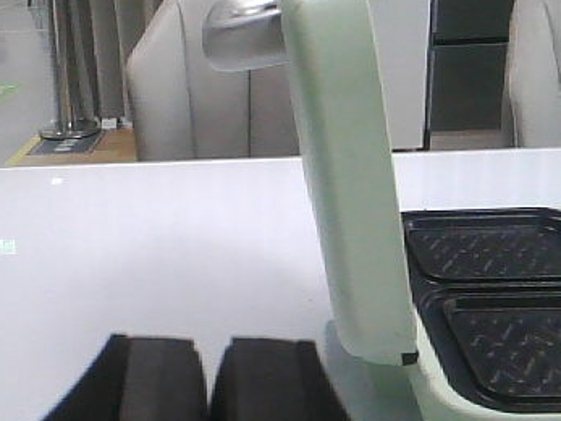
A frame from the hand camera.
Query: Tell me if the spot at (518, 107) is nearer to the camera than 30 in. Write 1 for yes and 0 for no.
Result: 0
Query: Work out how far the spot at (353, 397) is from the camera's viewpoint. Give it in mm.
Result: The depth is 467 mm.
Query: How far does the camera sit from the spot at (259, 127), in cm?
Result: Somewhere near 164.7 cm.
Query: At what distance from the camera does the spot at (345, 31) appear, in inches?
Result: Estimated at 11.7 in.
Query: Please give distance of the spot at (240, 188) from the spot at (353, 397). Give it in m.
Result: It comes to 0.397 m.
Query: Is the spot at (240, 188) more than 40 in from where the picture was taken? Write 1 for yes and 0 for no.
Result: 0
